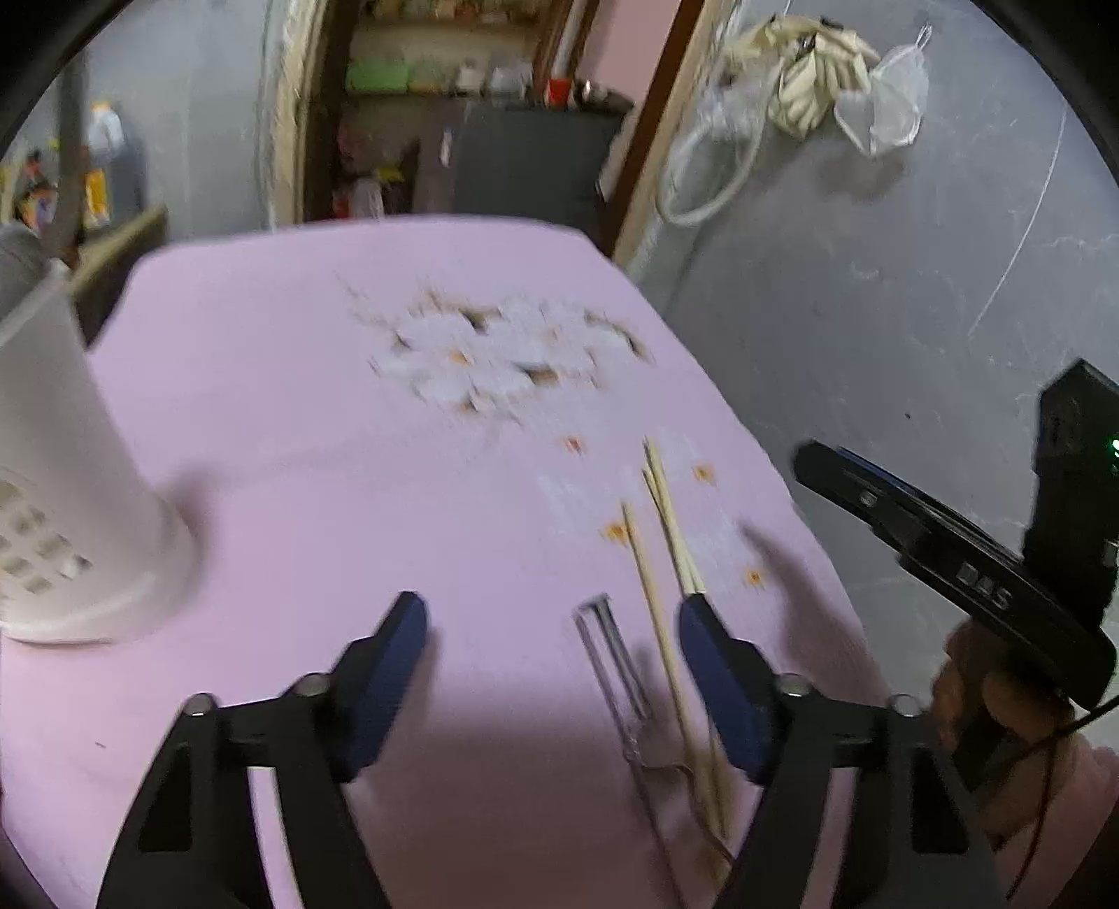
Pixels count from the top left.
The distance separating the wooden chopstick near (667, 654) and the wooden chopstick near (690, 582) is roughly 0.037 metres.
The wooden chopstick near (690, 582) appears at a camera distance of 0.180 metres.
